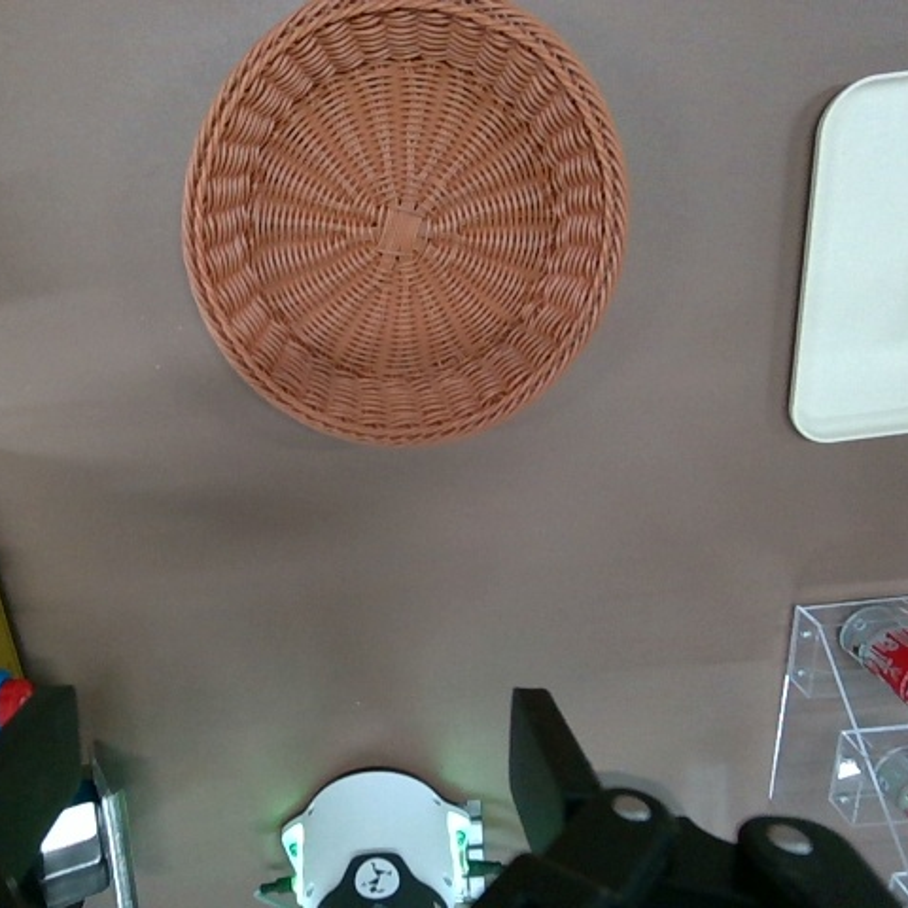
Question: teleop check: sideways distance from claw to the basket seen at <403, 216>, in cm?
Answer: That's 4.9 centimetres right.

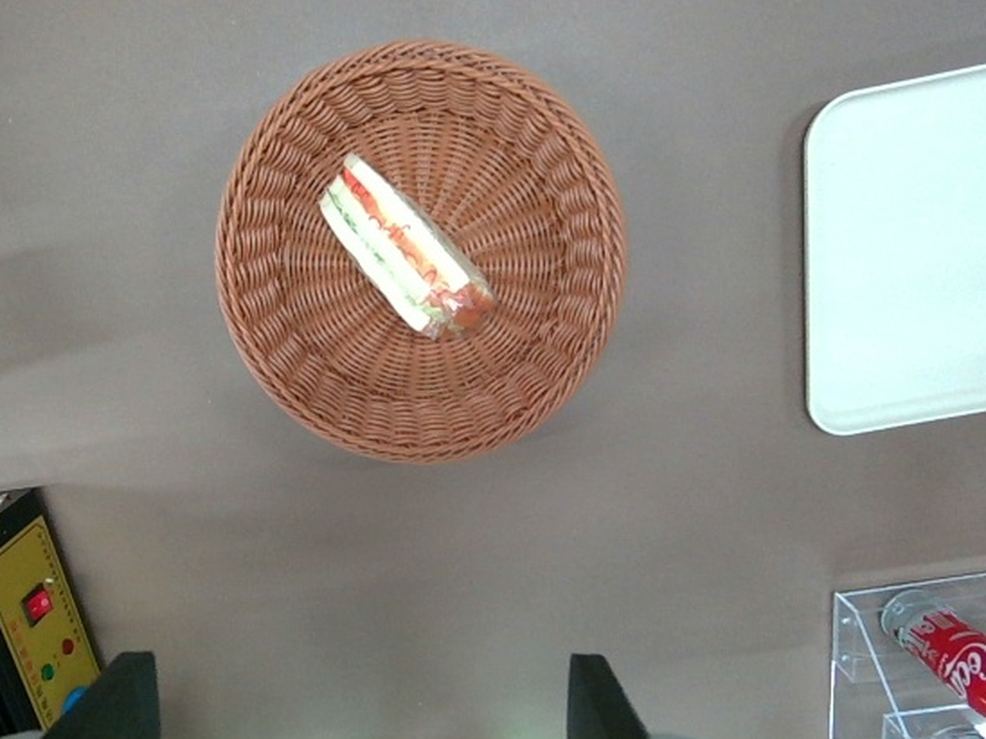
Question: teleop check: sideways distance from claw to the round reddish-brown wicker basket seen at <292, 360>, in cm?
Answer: That's 8.6 centimetres left.

